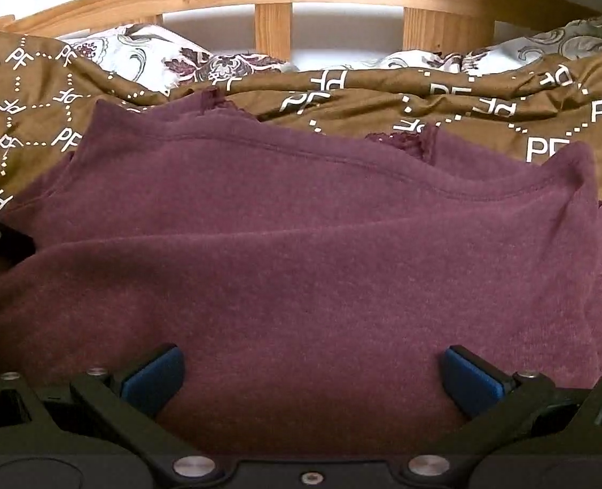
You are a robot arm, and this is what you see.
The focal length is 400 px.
The z-distance from the camera to the maroon garment @ 308,260 is 17.6 centimetres.
Of the point at 356,106 and the point at 310,279, the camera is closer to the point at 310,279.
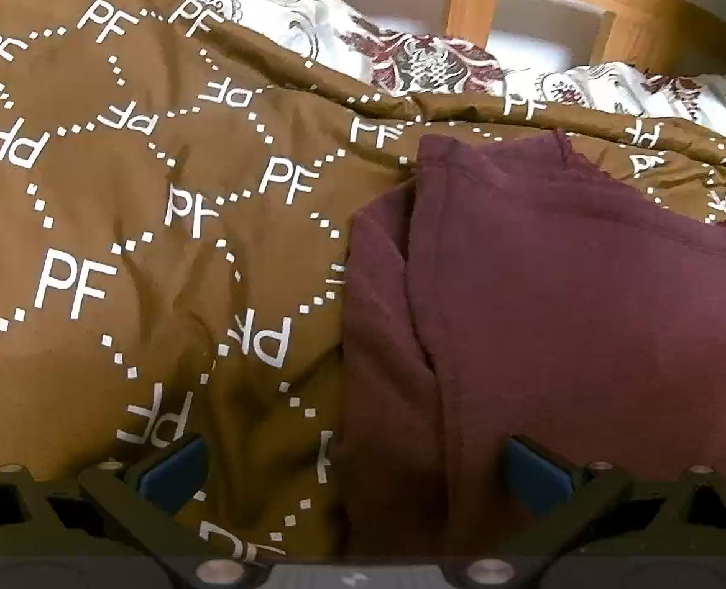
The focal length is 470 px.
The z-distance from the camera to the brown blanket @ 71,205 is 17.2 centimetres.
Of the floral pillow @ 413,58 and the point at 115,69, the camera is closer to the point at 115,69.
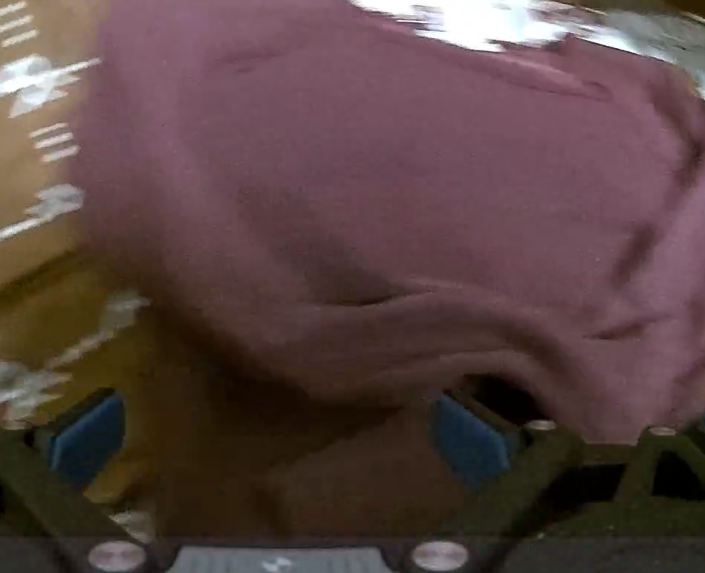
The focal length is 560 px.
The z-distance from the camera to the point at 570,172 is 32.1 centimetres.
Of the point at 664,54 and the point at 617,372, the camera is closer to the point at 617,372.
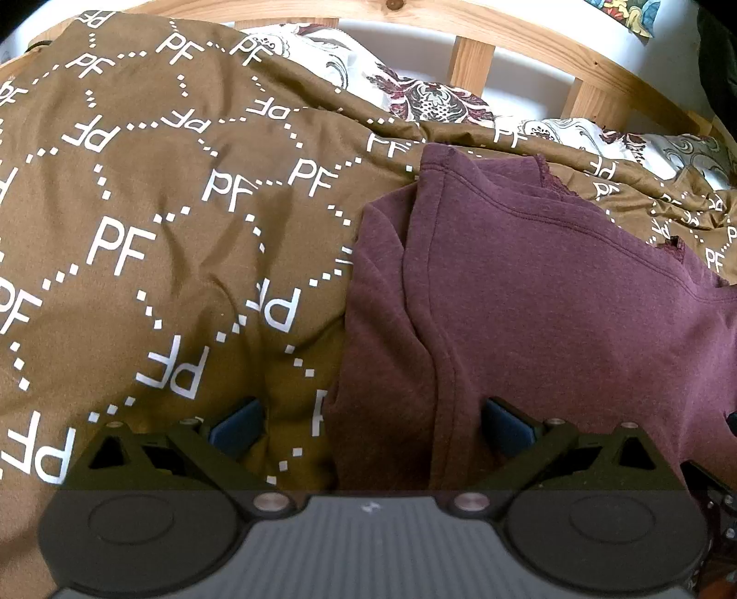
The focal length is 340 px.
The z-distance from the camera to the brown bedspread @ 161,231 is 14.4 centimetres.
Of the point at 249,73 and the point at 234,570, the camera is closer to the point at 234,570.
